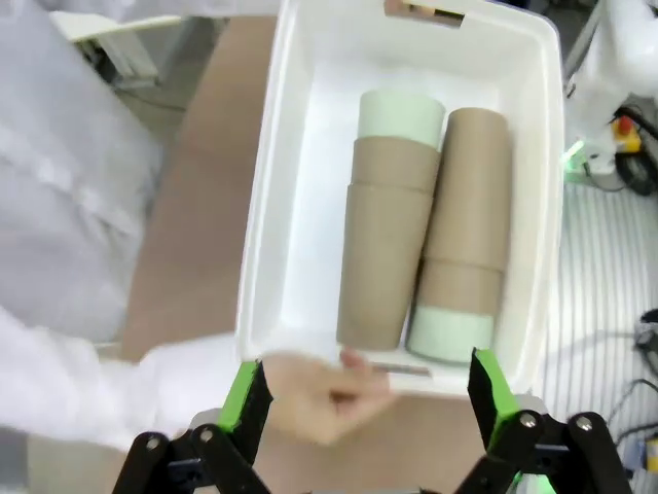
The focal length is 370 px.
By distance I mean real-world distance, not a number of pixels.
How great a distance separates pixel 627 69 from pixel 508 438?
2.069 ft

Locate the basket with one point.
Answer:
(262, 241)

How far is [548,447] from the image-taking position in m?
0.08

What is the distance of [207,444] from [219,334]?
1.400 feet

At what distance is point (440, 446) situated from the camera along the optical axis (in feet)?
1.42

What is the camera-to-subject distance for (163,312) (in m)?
0.50

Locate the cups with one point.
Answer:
(423, 231)

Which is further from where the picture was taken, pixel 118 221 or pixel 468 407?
pixel 118 221

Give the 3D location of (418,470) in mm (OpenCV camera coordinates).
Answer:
(118, 286, 423)

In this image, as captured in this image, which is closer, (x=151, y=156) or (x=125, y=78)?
(x=151, y=156)

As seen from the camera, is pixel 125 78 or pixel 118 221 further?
pixel 125 78

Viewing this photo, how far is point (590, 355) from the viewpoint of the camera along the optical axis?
586 millimetres

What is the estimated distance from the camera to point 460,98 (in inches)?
13.72

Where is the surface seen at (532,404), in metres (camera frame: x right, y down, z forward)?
(0.063, 0.047, 0.097)

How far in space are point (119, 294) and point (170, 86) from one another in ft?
5.88

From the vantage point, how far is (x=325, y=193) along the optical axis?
35.7cm

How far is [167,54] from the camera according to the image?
1859 mm

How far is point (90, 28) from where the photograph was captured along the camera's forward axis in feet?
2.53

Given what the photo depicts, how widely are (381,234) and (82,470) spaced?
5.596ft
